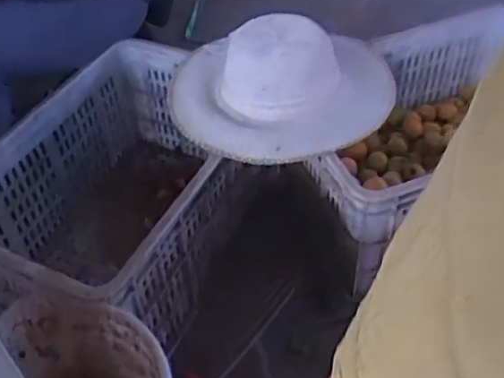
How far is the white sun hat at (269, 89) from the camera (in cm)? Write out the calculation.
Opposite edges: (168, 90), (396, 90)
True span ~ 38.6 cm
Span in pixels = 396 - 168 = 228 px
Focal length ~ 600 px
Distance = focal length * true span / span in pixels = 600 * 38.6 / 228 = 101.6 cm
